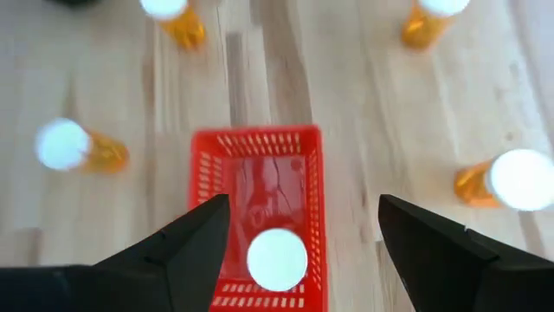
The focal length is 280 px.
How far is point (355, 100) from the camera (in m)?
0.30
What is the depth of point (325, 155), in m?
0.29
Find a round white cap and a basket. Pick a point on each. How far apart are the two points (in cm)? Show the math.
Round white cap: pixel (520, 176), depth ≈ 20.5 cm
Basket: pixel (256, 164), depth ≈ 29.1 cm
Difference in the image plane ≈ 20.2 cm
Depth difference = 29.1 − 20.5 = 8.6 cm
Straight-line distance = √(difference in the image plane² + depth difference²) = √(20.2² + 8.6²) = 22.0 cm
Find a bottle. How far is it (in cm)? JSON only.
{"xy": [171, 12], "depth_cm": 26.9}
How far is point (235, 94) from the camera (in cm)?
31.2
